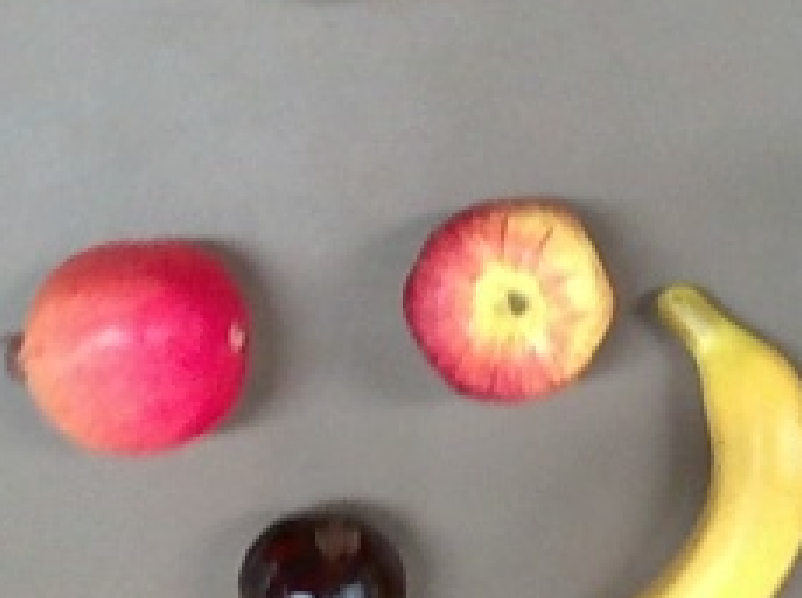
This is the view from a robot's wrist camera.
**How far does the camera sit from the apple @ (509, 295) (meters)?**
0.450 m

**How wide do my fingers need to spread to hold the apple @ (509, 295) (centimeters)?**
6.6 cm

